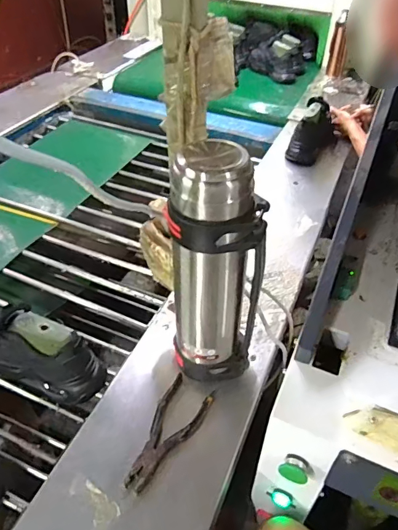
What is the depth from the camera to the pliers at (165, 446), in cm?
64.8
